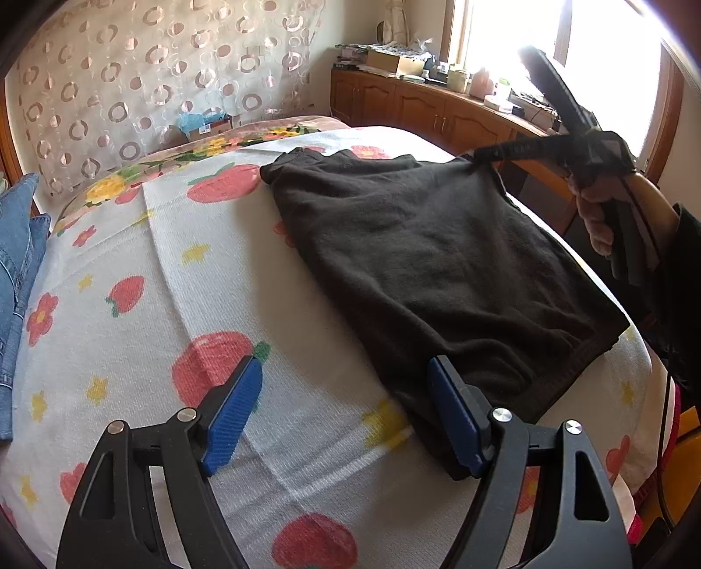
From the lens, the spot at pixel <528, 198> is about one hundred twelve centimetres away.
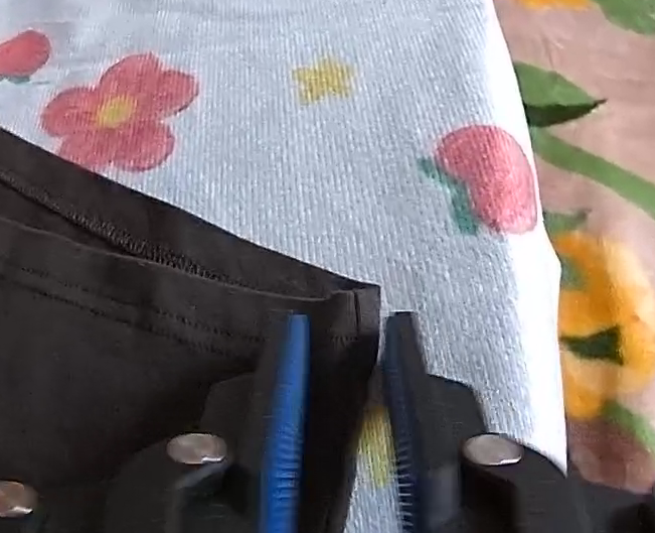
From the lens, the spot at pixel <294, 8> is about twenty-six centimetres away.
